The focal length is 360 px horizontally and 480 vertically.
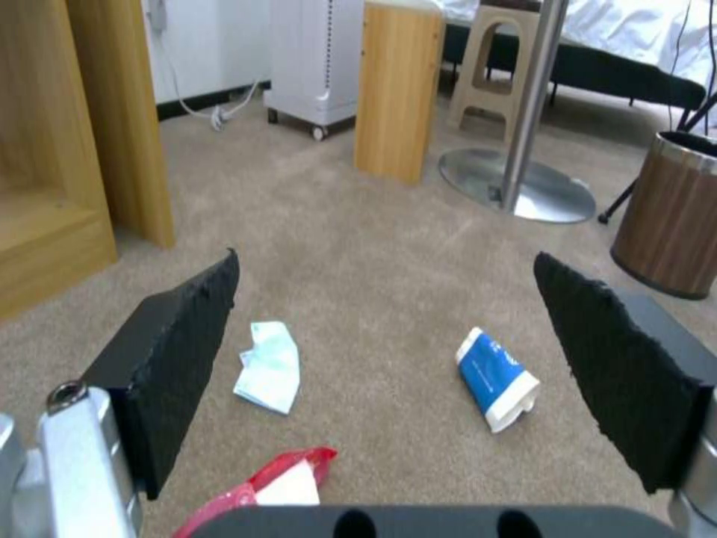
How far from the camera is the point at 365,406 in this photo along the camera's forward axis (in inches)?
21.71

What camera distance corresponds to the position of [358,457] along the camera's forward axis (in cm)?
49.0

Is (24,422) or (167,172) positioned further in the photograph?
(167,172)

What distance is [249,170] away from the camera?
3.829 feet

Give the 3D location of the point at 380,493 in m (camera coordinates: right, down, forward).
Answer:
(0.027, 0.217, 0.459)

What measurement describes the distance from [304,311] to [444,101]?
72.29 inches

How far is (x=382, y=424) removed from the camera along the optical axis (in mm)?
533

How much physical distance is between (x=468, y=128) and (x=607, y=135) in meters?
0.935

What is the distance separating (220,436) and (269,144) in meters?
1.028

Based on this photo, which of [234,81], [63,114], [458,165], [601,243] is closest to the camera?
[63,114]

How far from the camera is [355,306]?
2.369 feet

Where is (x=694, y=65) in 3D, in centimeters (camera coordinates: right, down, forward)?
(161.6, -72.3, 174.1)

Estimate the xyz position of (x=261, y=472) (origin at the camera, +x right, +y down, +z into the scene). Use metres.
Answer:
(-0.115, 0.181, 0.422)

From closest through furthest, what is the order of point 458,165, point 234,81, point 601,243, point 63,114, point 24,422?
point 24,422, point 63,114, point 601,243, point 458,165, point 234,81

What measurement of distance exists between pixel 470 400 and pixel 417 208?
1.922ft

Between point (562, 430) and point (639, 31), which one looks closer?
point (562, 430)

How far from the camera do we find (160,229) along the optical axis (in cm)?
77.7

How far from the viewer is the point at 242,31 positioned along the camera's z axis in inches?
67.08

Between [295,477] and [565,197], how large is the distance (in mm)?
1209

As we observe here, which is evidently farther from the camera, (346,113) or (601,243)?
(346,113)

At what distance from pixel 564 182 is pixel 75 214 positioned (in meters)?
1.505

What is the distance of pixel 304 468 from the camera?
1.451ft

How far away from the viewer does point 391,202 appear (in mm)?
1094
